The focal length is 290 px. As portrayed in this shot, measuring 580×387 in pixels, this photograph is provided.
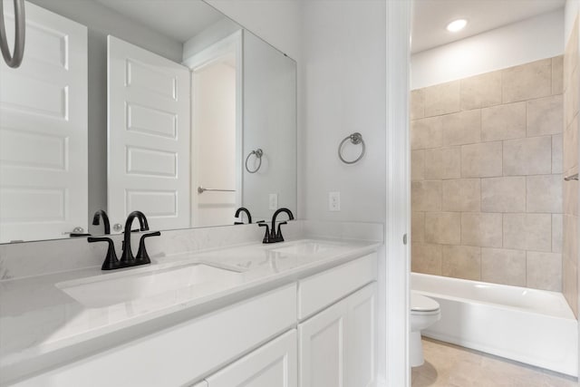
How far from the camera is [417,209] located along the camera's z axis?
3.05m

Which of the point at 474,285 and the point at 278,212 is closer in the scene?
the point at 278,212

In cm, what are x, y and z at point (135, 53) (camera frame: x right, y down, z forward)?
(-59, -53, 111)

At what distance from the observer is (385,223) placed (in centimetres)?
153

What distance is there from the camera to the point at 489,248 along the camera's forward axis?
262 centimetres

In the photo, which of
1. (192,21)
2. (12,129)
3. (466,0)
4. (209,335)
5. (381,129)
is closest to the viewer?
(209,335)

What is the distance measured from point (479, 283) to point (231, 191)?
7.88ft

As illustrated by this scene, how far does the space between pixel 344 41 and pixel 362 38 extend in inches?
4.5

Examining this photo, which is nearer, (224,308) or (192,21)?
(224,308)

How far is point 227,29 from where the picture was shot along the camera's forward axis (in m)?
1.44

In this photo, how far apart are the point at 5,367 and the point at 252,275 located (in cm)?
52

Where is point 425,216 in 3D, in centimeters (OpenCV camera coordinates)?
(139, 23, 300)

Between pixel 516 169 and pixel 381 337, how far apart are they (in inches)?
78.6

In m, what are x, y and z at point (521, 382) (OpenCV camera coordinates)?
(1.39, 1.13, 1.75)

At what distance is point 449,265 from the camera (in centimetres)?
283

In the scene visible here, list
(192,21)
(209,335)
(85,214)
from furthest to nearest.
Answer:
(192,21) > (85,214) > (209,335)

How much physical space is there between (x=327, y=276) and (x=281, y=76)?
125 cm

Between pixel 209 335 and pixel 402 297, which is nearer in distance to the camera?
pixel 209 335

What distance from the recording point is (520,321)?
1.95 meters

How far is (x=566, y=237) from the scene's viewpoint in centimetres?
216

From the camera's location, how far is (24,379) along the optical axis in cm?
43

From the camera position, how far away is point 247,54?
1.57m

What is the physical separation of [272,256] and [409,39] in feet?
4.29
